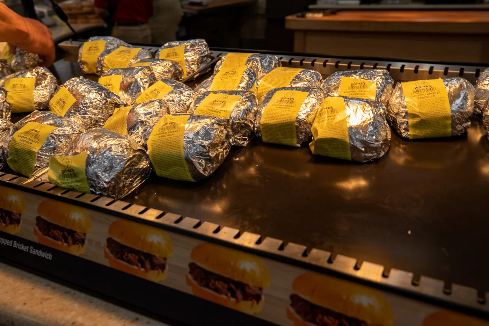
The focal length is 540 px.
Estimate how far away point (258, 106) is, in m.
0.843
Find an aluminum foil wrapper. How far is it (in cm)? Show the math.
Location: (455, 101)
Edge pixels: (388, 113), (473, 100)
Size in the image = sqrt((473 - 388)**2 + (113 - 100)**2) = 86 px
Real size ~ 12.6 cm
Depth = focal length * real size / size in the image = 540 * 12.6 / 86 = 79.1 cm
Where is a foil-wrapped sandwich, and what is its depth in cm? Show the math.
Location: (111, 162)
Edge pixels: (75, 137), (142, 182)
Size in the image = sqrt((142 - 75)**2 + (182 - 137)**2) = 81 px
Real size ~ 10.6 cm
Depth = focal length * real size / size in the image = 540 * 10.6 / 81 = 70.7 cm
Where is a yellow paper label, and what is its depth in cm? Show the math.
Location: (169, 147)
Edge pixels: (167, 115), (171, 178)
Size in the image = sqrt((171 - 167)**2 + (178 - 115)**2) = 63 px
Real size ~ 8.7 cm
Depth = focal length * real size / size in the image = 540 * 8.7 / 63 = 74.6 cm
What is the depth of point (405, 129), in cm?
81.3
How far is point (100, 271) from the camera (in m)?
0.704
